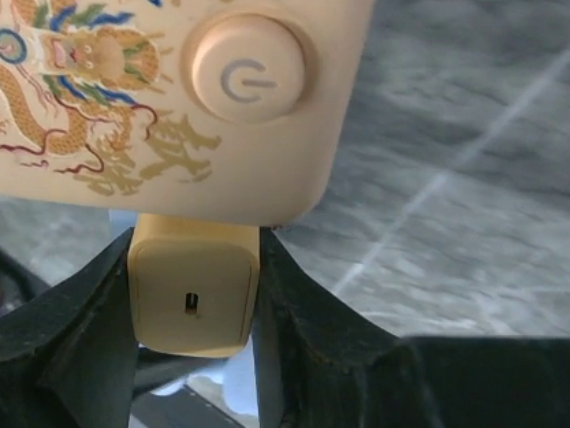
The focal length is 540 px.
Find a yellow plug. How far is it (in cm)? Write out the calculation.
Location: (192, 275)
Edges: (128, 280), (255, 295)
Size in the image = sqrt((255 - 128)^2 + (295 - 280)^2) = 128 px
Physical size ≈ 2.4 cm
Distance = focal length * physical size / size in the image = 540 * 2.4 / 128 = 10.1 cm
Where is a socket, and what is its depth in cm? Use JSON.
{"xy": [123, 21], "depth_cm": 7.0}
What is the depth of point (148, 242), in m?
0.109
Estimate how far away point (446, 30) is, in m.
0.132
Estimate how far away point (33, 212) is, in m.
0.383
